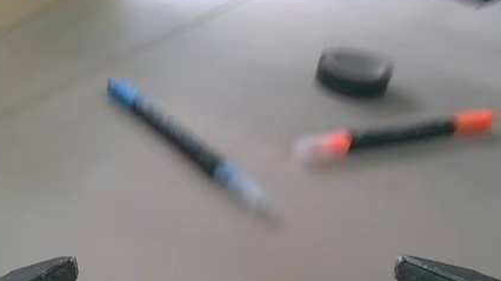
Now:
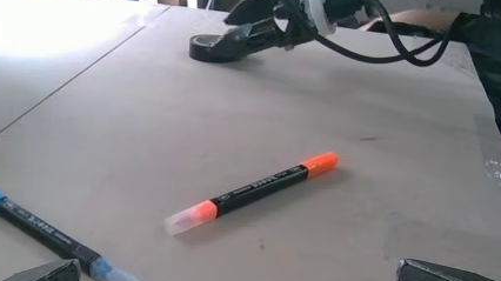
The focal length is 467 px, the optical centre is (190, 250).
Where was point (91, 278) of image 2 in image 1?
[214, 179]
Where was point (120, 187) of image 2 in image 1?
[254, 109]
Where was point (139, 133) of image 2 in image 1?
[280, 66]
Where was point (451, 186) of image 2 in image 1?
out of view
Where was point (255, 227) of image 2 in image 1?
[390, 168]
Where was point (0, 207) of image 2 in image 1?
[137, 106]
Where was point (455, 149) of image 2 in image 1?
out of view
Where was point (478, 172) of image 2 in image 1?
out of view
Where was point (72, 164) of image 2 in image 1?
[209, 82]
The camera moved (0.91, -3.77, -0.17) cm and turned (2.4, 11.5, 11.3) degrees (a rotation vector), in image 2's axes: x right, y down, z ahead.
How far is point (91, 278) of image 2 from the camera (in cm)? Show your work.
Same point in image 1: (214, 179)
Lens distortion: small
Without the rotation = (214, 179) rotated by (-2.4, -11.5, -11.3) degrees = (108, 204)
Shift in y = 204 - 278 = -74 px
Pixels from centre = 204 - 250 = -46 px
Depth = (focal length × move down - pixels from centre × move ahead) / shift = (467 × (-3.77) - (-46) × (-0.17)) / (-74) = (-1760.59 - 7.82) / (-74) = -1768.41 / (-74) = 23.9 cm
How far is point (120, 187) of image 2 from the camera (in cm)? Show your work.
Same point in image 1: (254, 109)
Lens distortion: small
Without the rotation = (254, 109) rotated by (-2.4, -11.5, -11.3) degrees = (134, 130)
Shift in y = 130 - 187 = -57 px
Pixels from centre = 130 - 250 = -120 px
Depth = (focal length × move down - pixels from centre × move ahead) / shift = (467 × (-3.77) - (-120) × (-0.17)) / (-57) = (-1760.59 - 20.4) / (-57) = -1780.99 / (-57) = 31.2 cm
